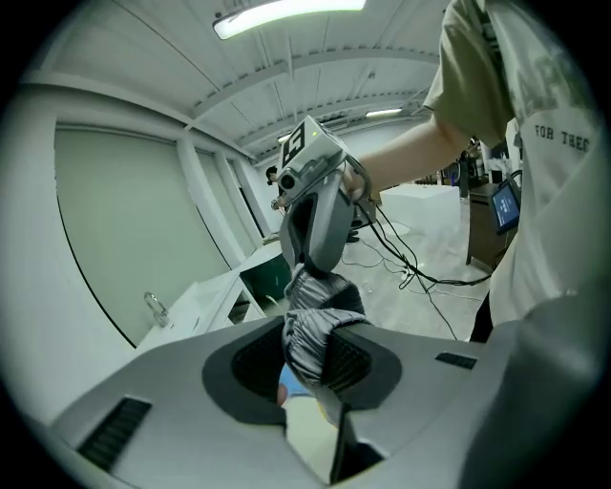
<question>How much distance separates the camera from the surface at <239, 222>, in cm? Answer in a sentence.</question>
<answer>From the lens, the surface at <239, 222> is about 249.9 cm away.</answer>
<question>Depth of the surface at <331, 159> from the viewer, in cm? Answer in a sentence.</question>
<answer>The camera sees the surface at <331, 159> at a depth of 14.7 cm.</answer>
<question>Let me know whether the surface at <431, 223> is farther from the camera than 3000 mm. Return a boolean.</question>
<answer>false</answer>
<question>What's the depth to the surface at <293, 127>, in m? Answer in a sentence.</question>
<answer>The range from the camera to the surface at <293, 127> is 2.711 m.</answer>
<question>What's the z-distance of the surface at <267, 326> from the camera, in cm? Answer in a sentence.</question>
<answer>In this image, the depth of the surface at <267, 326> is roughly 9.0 cm.</answer>
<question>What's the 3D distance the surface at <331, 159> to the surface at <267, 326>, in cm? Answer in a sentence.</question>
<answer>The segment joining the surface at <331, 159> and the surface at <267, 326> has a length of 17.2 cm.</answer>
